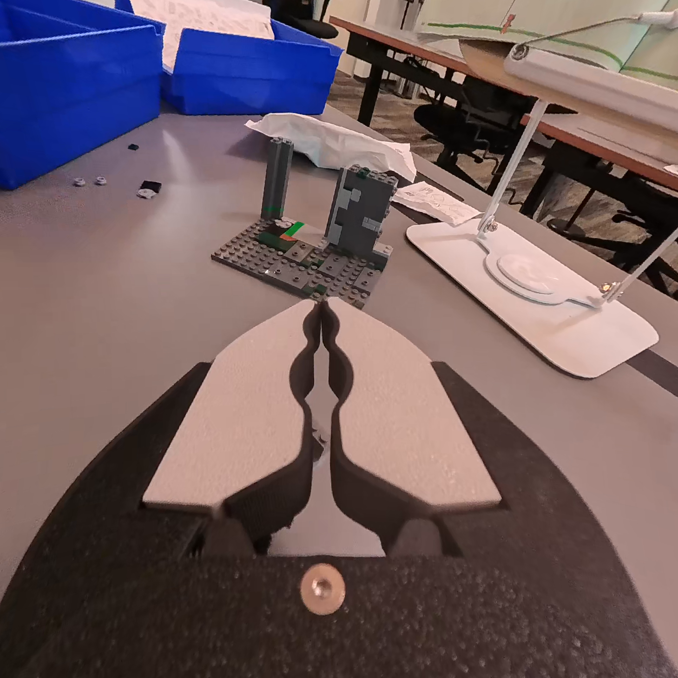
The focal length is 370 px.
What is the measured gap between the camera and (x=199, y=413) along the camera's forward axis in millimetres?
80

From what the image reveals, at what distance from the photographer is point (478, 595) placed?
0.168 feet

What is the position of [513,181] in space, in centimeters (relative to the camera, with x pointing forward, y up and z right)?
(316.5, 133.3, 143.8)

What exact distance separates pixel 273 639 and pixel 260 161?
1.616 feet

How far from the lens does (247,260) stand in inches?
11.71

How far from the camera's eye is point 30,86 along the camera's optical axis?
27.2cm

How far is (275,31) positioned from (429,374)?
84.6 cm

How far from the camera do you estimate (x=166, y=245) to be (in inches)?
11.54

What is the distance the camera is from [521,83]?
1.012ft

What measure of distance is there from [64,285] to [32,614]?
247 mm

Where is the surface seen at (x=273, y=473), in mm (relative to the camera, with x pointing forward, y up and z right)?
(69, -24, -13)

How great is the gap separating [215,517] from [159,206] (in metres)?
0.340

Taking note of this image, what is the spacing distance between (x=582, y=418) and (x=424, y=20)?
0.370 meters

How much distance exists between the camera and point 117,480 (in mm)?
66

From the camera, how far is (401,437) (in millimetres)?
77

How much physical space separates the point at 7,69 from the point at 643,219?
2.440m

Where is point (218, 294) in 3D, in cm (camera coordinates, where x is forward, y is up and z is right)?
(26.8, 3.3, -9.0)

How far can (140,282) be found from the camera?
0.257 m
